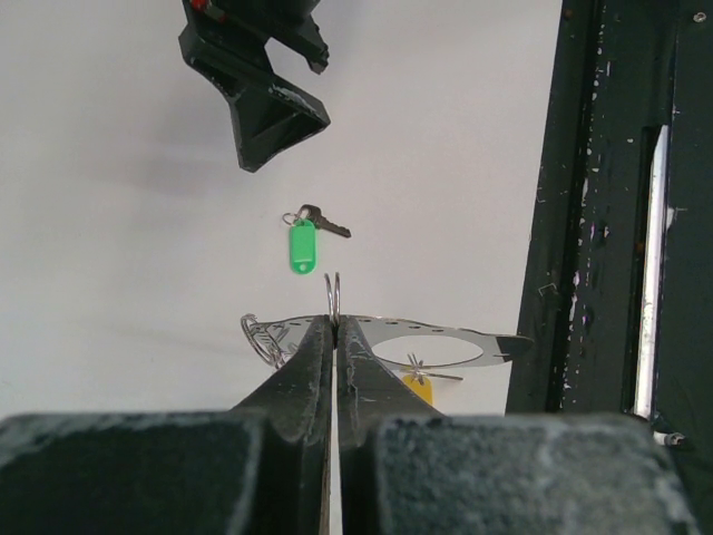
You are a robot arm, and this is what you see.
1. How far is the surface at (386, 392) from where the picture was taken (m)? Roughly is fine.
0.09 m.
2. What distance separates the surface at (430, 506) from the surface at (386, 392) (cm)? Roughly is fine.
6 cm.
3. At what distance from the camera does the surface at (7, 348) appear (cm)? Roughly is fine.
43 cm.
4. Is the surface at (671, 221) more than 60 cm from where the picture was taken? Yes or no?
No.
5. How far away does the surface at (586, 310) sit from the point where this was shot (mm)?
365 mm.
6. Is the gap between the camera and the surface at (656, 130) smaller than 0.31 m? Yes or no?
No.
